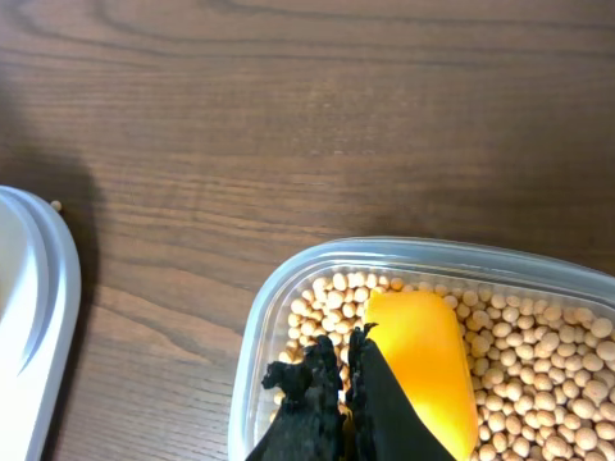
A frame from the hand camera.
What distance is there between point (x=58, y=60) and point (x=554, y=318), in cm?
38.1 cm
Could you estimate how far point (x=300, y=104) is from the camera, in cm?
26.2 cm
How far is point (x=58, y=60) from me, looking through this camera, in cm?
33.5 cm
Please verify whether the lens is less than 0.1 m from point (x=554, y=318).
no
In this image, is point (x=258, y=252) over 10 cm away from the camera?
yes
